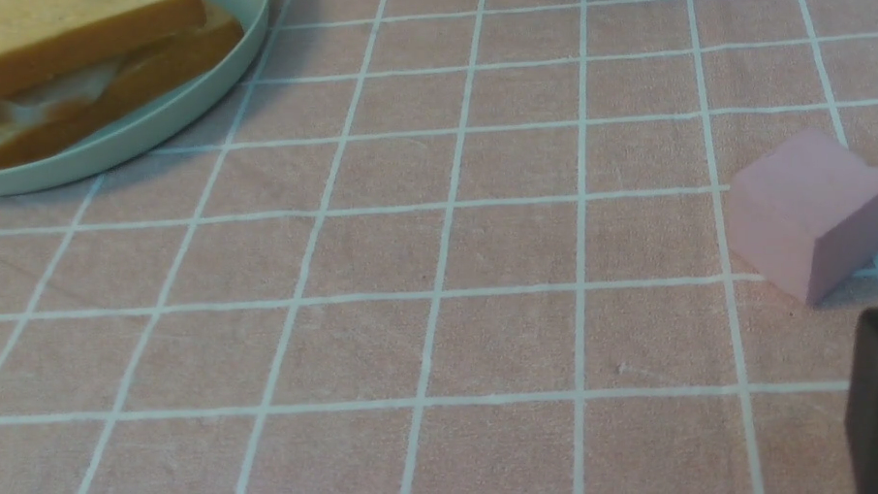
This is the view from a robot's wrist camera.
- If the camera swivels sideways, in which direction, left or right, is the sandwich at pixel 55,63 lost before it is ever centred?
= right
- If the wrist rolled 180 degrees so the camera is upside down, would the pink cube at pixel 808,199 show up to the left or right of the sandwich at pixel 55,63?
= left
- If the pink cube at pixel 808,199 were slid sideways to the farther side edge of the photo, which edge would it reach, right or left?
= left
